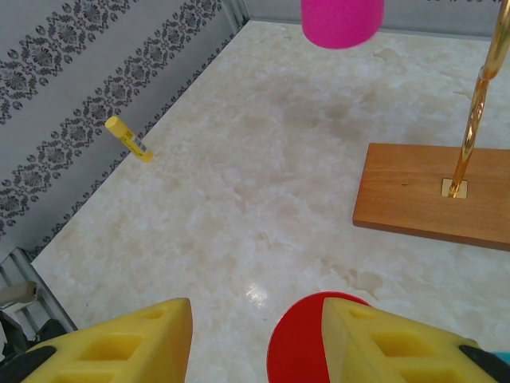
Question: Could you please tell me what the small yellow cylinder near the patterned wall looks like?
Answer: It looks like a glue stick.

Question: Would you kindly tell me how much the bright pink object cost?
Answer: I'm sorry, but I can't tell its price from the photo.

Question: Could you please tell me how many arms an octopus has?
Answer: An octopus has eight arms.

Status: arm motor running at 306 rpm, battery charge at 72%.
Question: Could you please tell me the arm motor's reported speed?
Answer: The arm motor is reported to be running at 306 rpm.

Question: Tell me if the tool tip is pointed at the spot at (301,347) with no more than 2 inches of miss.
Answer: No

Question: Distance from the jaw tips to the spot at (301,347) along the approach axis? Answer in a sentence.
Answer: For the fingertips to be even with the spot at (301,347), the arm must advance 2.8 inches.

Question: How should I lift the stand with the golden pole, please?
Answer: Support its base and keep it upright.

